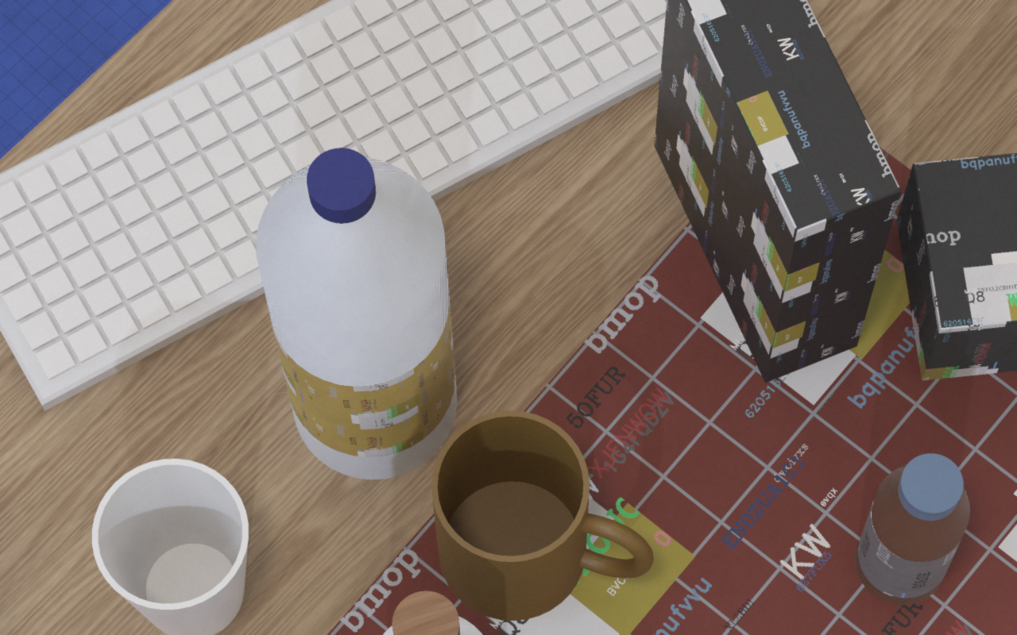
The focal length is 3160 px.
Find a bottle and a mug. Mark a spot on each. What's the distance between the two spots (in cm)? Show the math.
Bottle: at (913, 530), depth ~ 154.2 cm
Mug: at (519, 511), depth ~ 166.1 cm
Difference across the image ~ 19.2 cm
Depth difference = 166.1 - 154.2 = 11.9 cm
Distance = sqrt(difference across the image**2 + depth difference**2) = sqrt(19.2**2 + 11.9**2) = 22.6 cm
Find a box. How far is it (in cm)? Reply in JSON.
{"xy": [774, 174], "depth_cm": 149.0}
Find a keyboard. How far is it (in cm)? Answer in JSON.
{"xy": [237, 126], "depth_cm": 172.4}
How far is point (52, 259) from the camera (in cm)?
169.9
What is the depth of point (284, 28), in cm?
174.8
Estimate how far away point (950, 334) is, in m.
1.620
